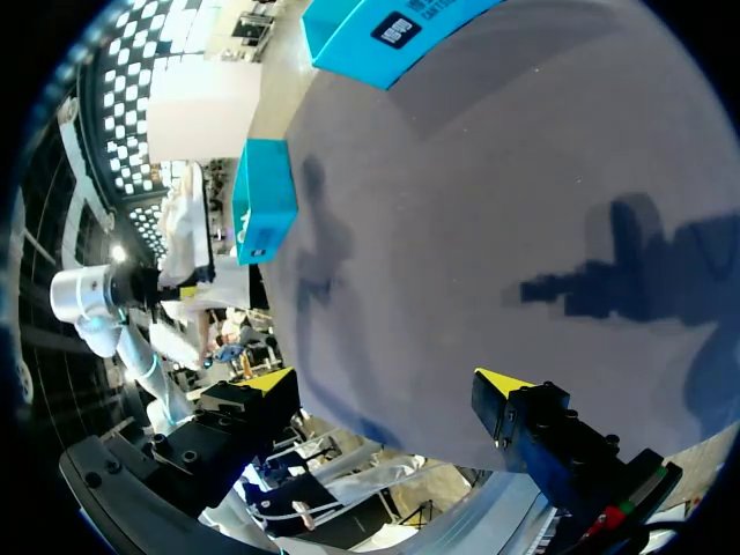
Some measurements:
Which sits in front relative to the camera, the point at column 339, row 101 or the point at column 280, row 89? Answer in a sentence. The point at column 339, row 101 is closer.
Compare the depth of the point at column 342, row 282 and the point at column 273, row 112; which is closer to the camera? Tell me briefly. Going with the point at column 342, row 282.
the depth at the point at column 442, row 304? Give it in cm. Round it. Tell me briefly. 32 cm, roughly.
Out of the point at column 489, row 461 and the point at column 252, row 335, which one is the farther away? Answer in a sentence. The point at column 252, row 335 is farther.
